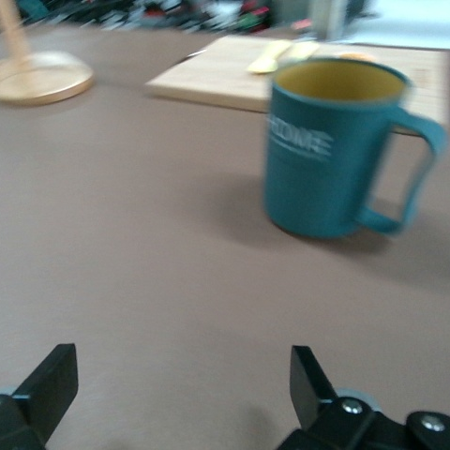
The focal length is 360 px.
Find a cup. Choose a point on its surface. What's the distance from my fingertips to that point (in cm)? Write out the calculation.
Where the fingertips would meet: pixel (183, 366), depth ~ 16.4 cm
Cup: pixel (336, 112), depth ~ 18.5 cm
Ahead = object depth - fingertip depth = 18.5 - 16.4 = 2.1 cm
Right of the fingertips ~ 7.7 cm
Down from the fingertips ~ -12.2 cm
Distance = sqrt(ahead**2 + right**2 + down**2) = sqrt(2.1**2 + 7.7**2 + (-12.2)**2) = 14.6 cm
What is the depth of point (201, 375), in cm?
18.0
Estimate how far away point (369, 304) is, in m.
0.206
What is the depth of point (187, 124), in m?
0.396
